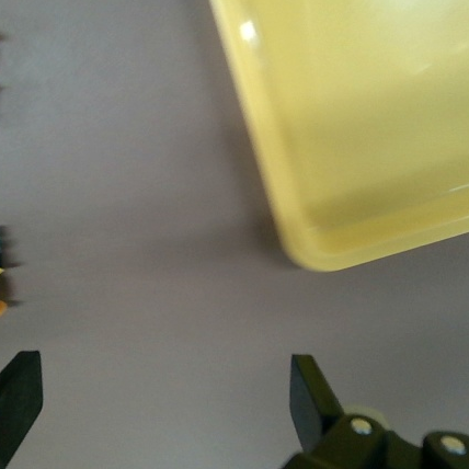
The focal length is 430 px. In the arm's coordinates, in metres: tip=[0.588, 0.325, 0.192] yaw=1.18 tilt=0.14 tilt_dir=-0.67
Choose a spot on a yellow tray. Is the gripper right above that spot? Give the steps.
Yellow tray: at (388, 60)
Spot straight below the gripper: (190, 222)
Gap right in the picture ~ 0.150 m
Gap up in the picture ~ 0.125 m
Picture right, in the arm's axes = (cos(yaw), sin(yaw)) = (cos(1.18), sin(1.18)) = (0.381, 0.925)
Picture up, in the arm's axes = (-sin(yaw), cos(yaw)) = (-0.925, 0.381)
Move = gap right * picture right + gap up * picture up = 0.150 * (0.381, 0.925) + 0.125 * (-0.925, 0.381) = (-0.058, 0.186) m
Goal = tip + move = (0.588, 0.325) + (-0.058, 0.186) = (0.530, 0.511) m
Distance to move = sqrt((-0.058)**2 + 0.186**2) = 0.195 m
Lined up (within 0.02 m)? 0.195 >= 0.02, so no
